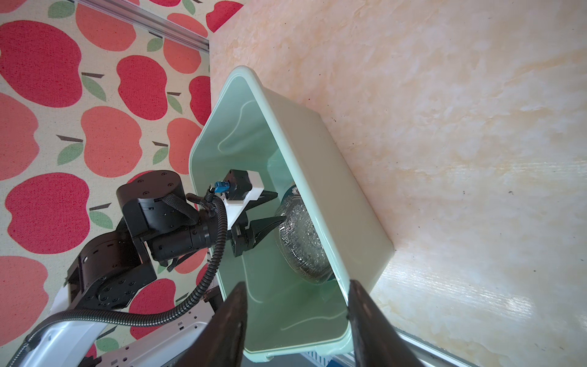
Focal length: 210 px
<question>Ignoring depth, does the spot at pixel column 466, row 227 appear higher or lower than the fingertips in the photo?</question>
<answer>higher</answer>
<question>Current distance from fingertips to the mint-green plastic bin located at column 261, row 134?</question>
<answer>364 mm</answer>
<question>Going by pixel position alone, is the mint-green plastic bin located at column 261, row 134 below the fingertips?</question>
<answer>no</answer>
